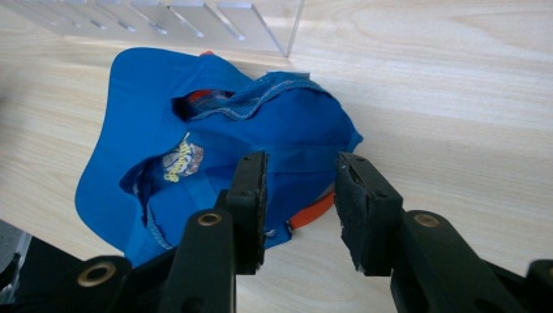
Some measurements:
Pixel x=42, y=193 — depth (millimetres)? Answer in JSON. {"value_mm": 310}
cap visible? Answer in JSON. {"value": true}
